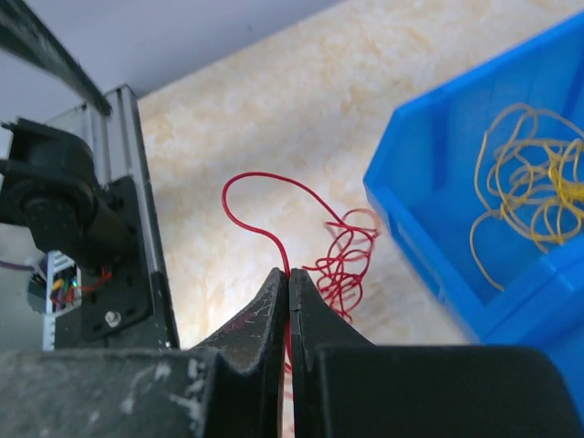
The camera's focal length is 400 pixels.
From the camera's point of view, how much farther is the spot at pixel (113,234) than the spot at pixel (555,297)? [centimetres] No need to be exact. 20
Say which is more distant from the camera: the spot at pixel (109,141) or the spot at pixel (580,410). spot at pixel (109,141)
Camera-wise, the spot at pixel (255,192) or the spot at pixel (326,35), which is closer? spot at pixel (255,192)
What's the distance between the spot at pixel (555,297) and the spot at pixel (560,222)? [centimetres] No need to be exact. 14
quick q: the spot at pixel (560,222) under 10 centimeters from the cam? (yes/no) no
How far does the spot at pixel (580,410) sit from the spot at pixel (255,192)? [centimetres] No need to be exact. 33
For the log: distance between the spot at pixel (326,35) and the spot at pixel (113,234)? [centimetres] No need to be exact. 39
